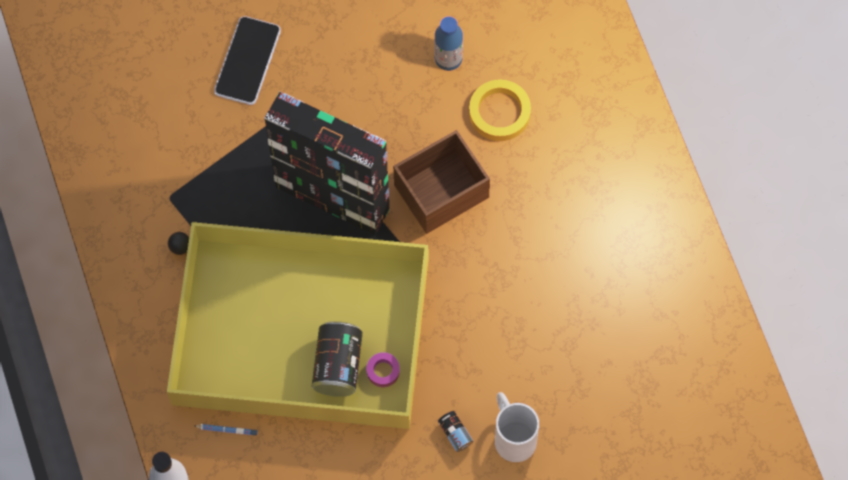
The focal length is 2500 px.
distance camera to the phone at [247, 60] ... 438 cm.
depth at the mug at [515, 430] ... 414 cm.
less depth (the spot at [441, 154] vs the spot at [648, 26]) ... The spot at [441, 154].
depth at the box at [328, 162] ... 406 cm.
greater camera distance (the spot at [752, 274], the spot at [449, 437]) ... The spot at [752, 274].
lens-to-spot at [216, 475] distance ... 412 cm.
